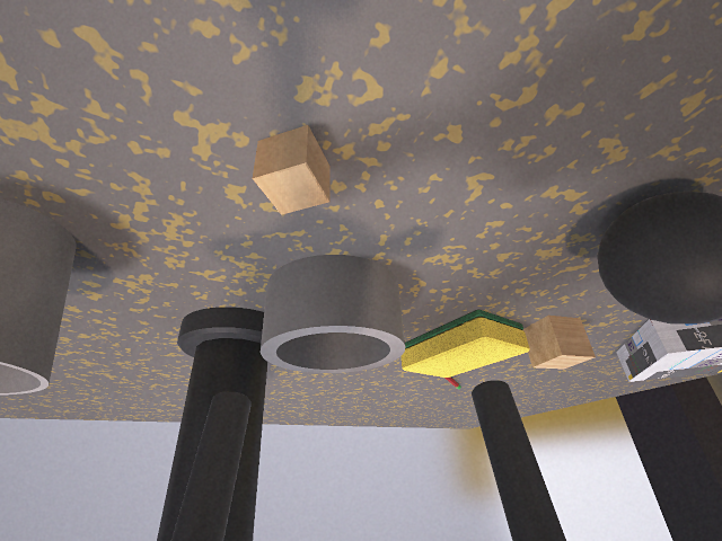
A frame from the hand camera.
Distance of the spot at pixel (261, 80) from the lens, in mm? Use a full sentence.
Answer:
The range from the camera to the spot at pixel (261, 80) is 128 mm.
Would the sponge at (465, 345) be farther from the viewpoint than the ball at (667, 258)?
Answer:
yes
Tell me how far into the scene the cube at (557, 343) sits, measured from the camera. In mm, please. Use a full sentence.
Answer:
The cube at (557, 343) is at a depth of 311 mm.
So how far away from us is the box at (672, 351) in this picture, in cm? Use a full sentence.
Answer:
In this image, the depth of the box at (672, 351) is roughly 32.3 cm.
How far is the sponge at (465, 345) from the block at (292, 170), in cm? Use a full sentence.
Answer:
Measured in 3D, the distance from the sponge at (465, 345) to the block at (292, 170) is 23.1 cm.
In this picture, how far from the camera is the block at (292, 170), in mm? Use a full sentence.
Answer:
The block at (292, 170) has a depth from the camera of 135 mm.
